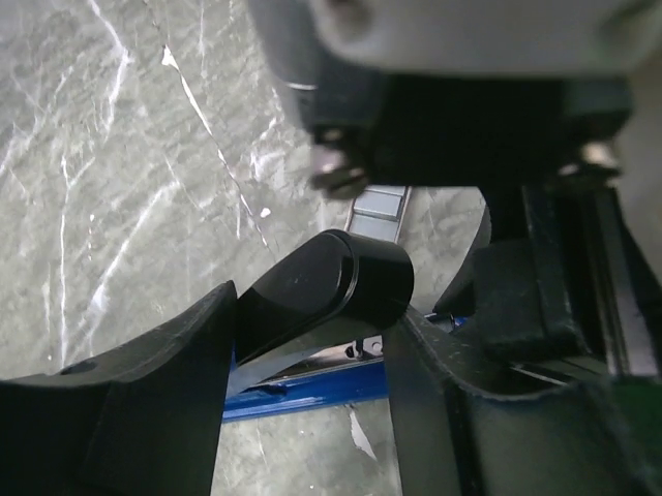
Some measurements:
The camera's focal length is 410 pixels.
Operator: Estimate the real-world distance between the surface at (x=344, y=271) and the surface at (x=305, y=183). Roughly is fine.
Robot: I'd say 6 inches.
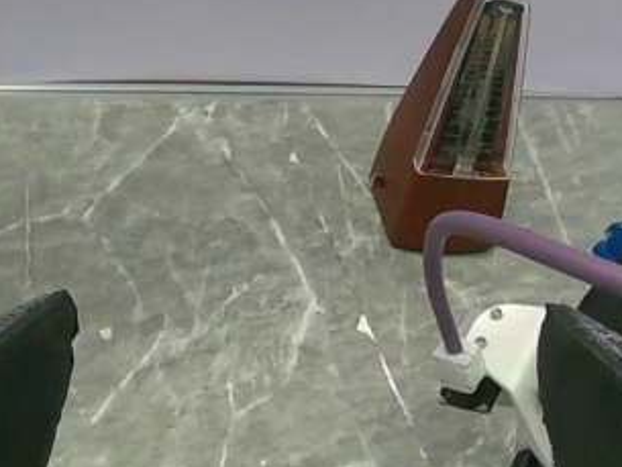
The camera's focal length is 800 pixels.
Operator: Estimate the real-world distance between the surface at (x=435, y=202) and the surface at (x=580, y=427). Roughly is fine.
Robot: I'd say 20 inches.
